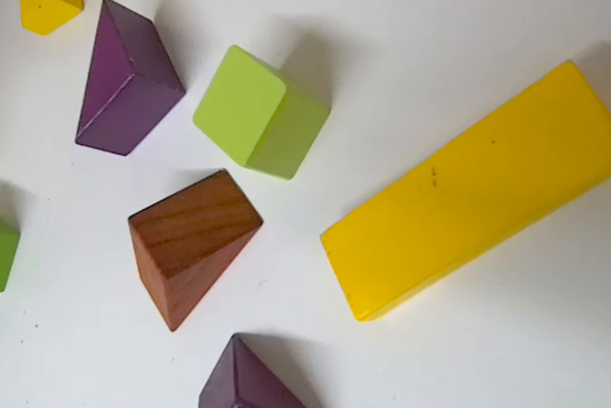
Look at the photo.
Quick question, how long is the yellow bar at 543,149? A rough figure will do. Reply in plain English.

The overall length of the yellow bar at 543,149 works out to 87 millimetres.

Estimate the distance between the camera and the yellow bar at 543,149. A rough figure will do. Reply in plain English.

In camera coordinates, the yellow bar at 543,149 has a depth of 167 millimetres.

